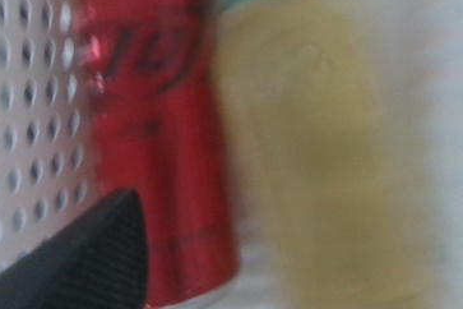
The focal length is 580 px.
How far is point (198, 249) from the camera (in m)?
0.227
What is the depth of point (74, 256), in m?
0.090
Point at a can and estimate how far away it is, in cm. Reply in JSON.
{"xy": [148, 105], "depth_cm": 22.5}
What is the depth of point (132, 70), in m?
0.225
